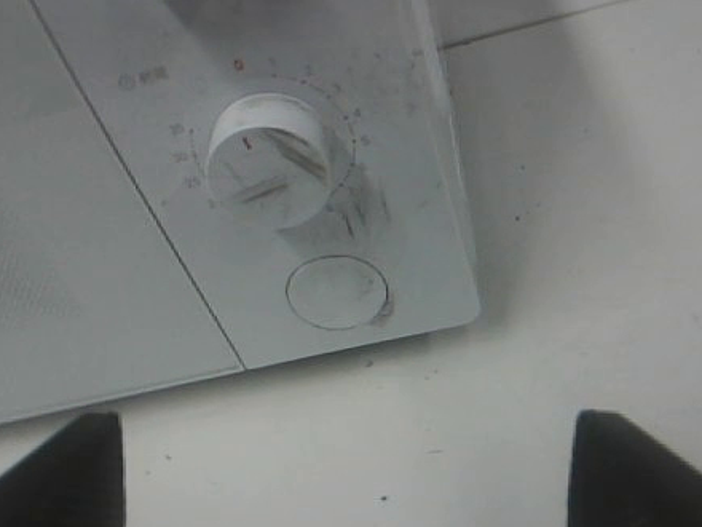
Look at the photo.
The point at 519,32 is more remote from the camera than the point at 549,245 by 14 cm.
The actual distance between the point at 324,259 and the point at 289,93 is close to 6 cm.
The scene depth at the round button at 337,291 is 28 cm.
Of the point at 324,259 and the point at 289,93, the lower depth value goes to the point at 289,93.
